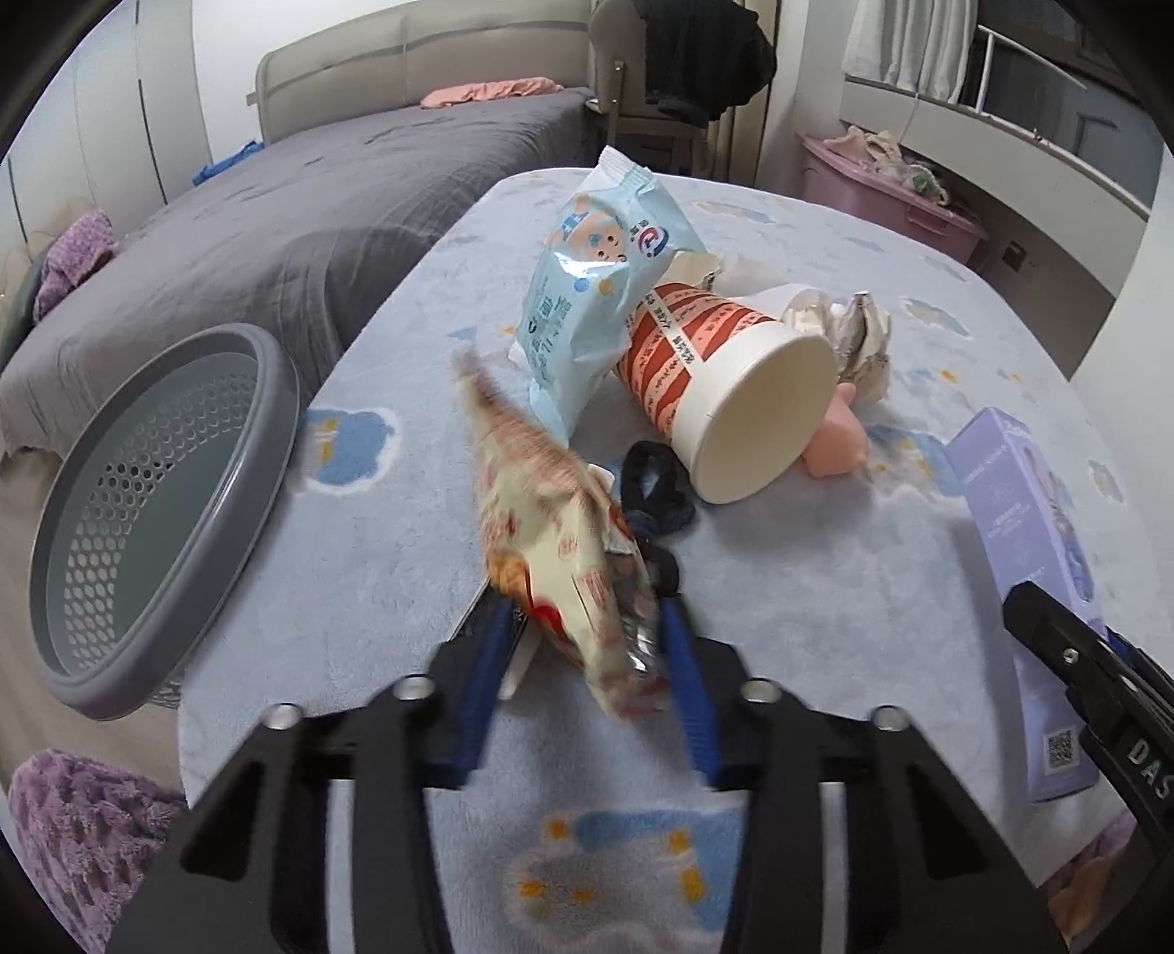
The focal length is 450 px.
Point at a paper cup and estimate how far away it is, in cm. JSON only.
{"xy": [735, 389], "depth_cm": 12.5}
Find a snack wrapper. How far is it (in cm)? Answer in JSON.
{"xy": [560, 548], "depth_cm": 11.4}
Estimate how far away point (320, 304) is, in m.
0.296
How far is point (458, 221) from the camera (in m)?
0.350
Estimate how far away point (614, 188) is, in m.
0.144
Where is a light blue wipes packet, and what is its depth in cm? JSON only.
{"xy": [617, 236], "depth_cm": 14.3}
